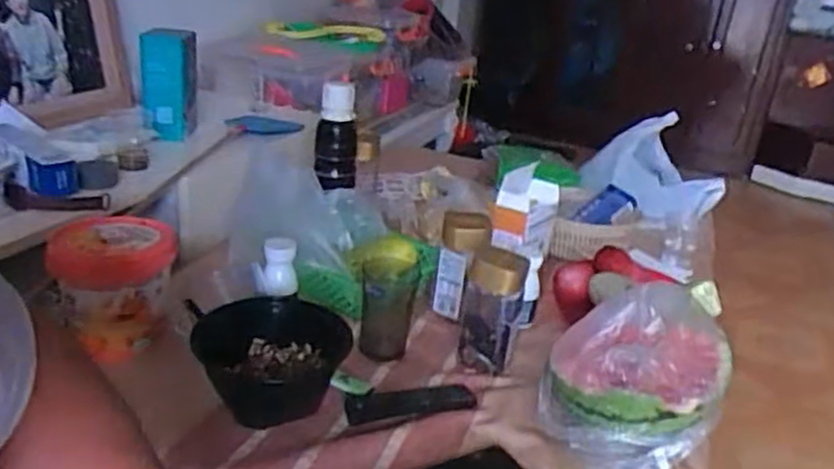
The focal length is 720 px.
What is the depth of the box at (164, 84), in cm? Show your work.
Edge pixels: (167, 28), (170, 141)
Physical size ≈ 19.7 cm
Size in pixels = √((170 - 167)² + (141 - 28)²) = 113 px
Depth = focal length · physical size / size in pixels = 720 · 19.7 / 113 = 125.5 cm
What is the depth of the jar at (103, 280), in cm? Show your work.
Edge pixels: (110, 216), (110, 362)
Physical size ≈ 17.2 cm
Size in pixels = 362 - 216 = 146 px
Depth = focal length · physical size / size in pixels = 720 · 17.2 / 146 = 84.8 cm
